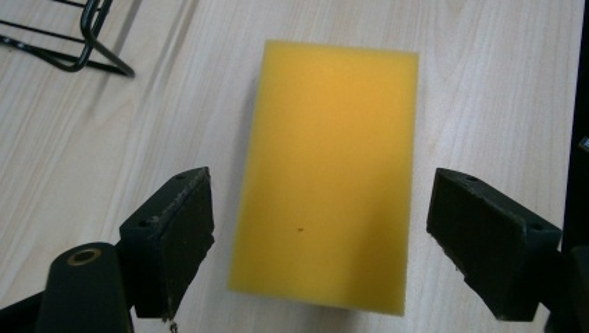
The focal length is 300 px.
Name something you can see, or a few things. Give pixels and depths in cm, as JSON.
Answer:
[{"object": "sponge", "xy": [331, 172], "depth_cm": 12.4}]

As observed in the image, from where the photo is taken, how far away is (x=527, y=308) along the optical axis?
0.07 metres

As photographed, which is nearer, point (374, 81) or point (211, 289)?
point (374, 81)

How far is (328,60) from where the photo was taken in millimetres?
133

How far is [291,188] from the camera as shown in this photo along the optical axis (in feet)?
0.41

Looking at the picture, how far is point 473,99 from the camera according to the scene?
0.537ft

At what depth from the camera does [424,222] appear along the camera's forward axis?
0.503 ft

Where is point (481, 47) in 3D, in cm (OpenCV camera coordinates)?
(10.5, -6.7, 16.8)

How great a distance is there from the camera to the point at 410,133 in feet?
0.41

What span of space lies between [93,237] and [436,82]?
0.666 feet

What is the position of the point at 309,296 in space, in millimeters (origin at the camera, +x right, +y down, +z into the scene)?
(6, 50, 116)

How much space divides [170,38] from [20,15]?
0.10 metres

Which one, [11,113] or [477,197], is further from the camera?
[11,113]

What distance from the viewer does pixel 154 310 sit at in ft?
0.23

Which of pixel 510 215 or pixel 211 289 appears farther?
pixel 211 289

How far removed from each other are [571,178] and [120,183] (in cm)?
23.7

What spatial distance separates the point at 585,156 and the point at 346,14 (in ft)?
0.48

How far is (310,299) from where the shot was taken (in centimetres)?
11.6
